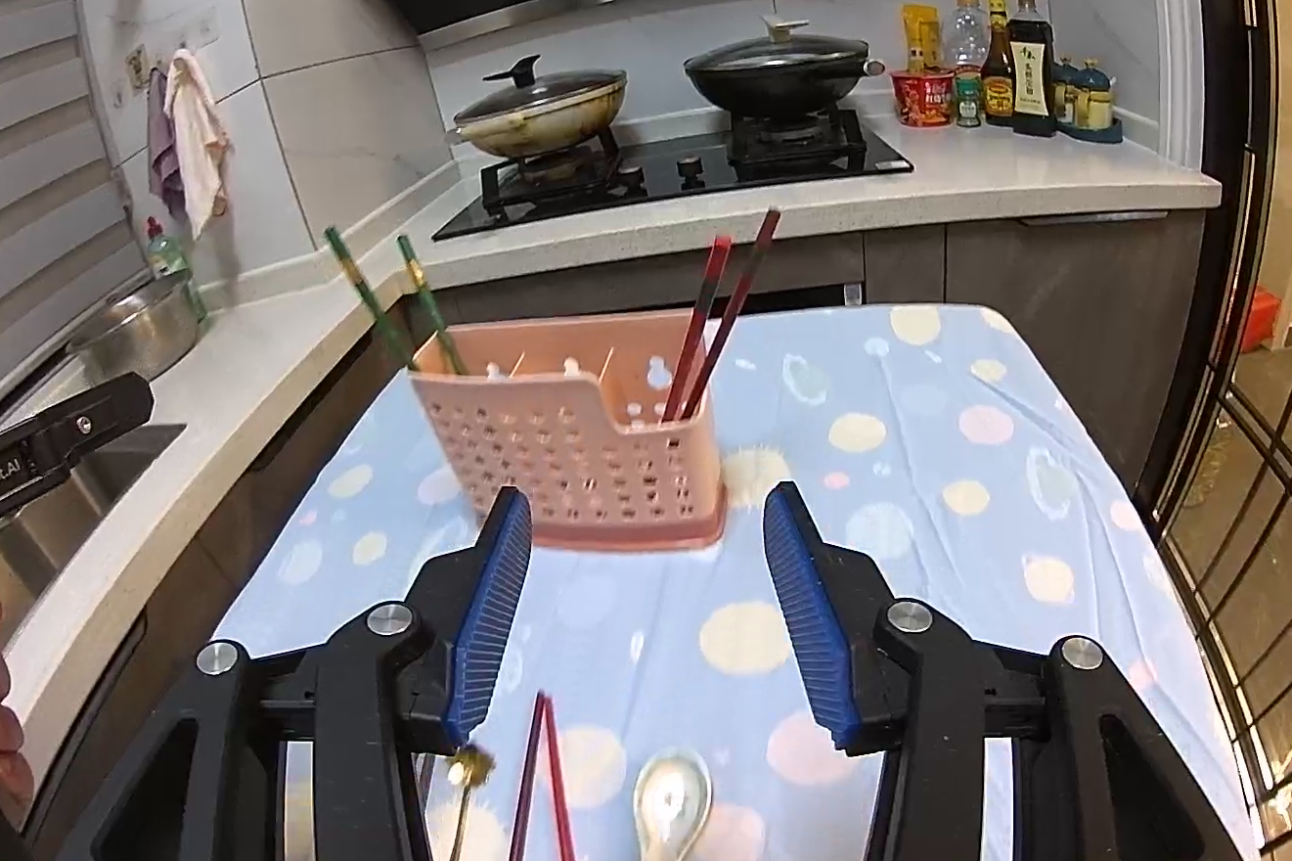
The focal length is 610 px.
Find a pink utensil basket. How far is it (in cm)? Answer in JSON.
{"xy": [612, 478], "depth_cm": 36.7}
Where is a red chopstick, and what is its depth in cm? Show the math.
Position in the image: (770, 222)
Opposite edges: (687, 418), (777, 208)
Span in pixels = sqrt((777 - 687)^2 + (418 - 208)^2) = 228 px
Physical span: about 13.2 cm
Distance from the camera = focal length * physical span / span in pixels = 610 * 13.2 / 228 = 35.3 cm
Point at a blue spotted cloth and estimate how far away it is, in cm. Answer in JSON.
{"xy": [927, 443], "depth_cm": 42.4}
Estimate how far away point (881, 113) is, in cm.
116.8
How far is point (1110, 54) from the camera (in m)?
0.810
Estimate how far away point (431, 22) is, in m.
1.113
